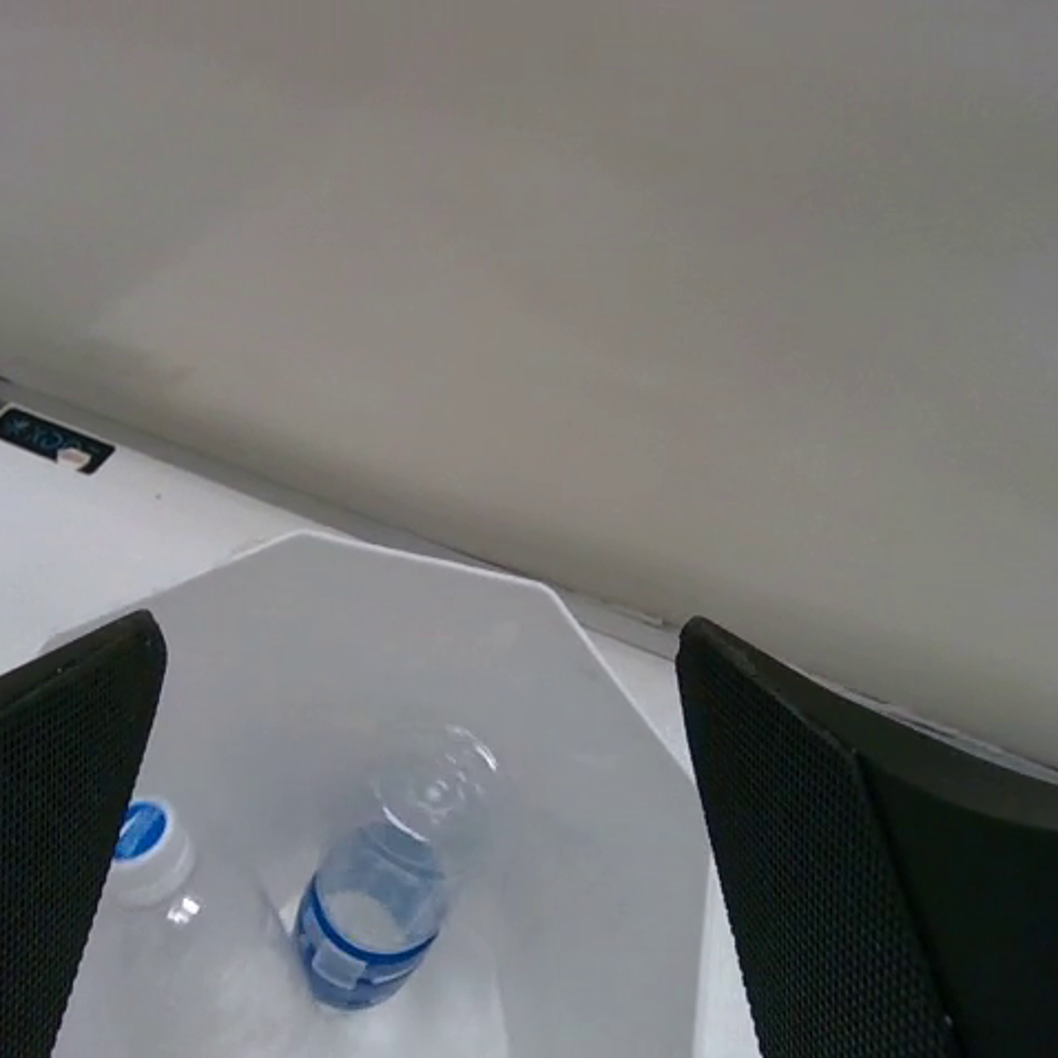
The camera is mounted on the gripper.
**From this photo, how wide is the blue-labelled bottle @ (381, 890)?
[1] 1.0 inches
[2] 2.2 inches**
[2]

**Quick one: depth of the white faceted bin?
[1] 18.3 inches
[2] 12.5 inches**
[2]

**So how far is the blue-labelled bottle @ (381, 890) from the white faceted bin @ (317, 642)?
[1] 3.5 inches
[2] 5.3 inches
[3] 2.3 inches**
[2]

